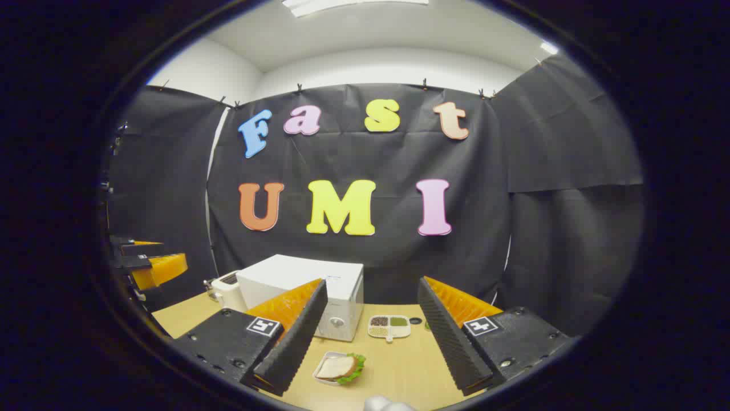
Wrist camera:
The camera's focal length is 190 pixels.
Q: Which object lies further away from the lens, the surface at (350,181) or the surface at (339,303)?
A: The surface at (350,181)
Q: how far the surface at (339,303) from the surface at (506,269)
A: Roughly 92.9cm
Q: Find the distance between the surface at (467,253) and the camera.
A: Roughly 81.8cm
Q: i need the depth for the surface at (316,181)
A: Roughly 91.6cm
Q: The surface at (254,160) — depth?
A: Roughly 91.3cm
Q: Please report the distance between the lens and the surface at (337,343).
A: Roughly 44.4cm
